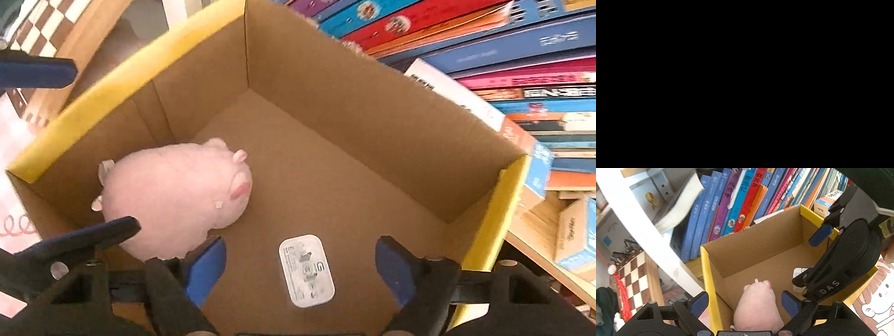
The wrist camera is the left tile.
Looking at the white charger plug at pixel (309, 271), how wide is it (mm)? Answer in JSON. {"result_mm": 28}
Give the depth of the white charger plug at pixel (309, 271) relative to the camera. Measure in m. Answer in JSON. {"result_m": 0.196}
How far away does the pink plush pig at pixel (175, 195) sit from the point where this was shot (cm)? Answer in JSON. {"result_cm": 19.7}
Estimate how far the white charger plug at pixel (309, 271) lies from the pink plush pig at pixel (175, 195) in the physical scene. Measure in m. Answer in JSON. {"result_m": 0.094}
